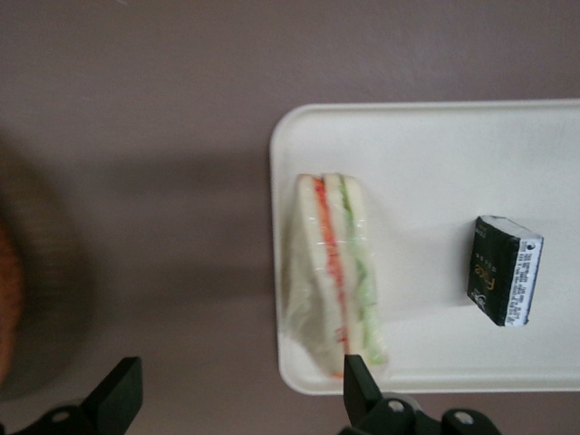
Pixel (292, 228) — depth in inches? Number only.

11.6

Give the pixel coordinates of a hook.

Not visible

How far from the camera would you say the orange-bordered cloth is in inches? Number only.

No orange-bordered cloth in this image

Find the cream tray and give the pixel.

(435, 154)

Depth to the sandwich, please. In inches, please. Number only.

9.8

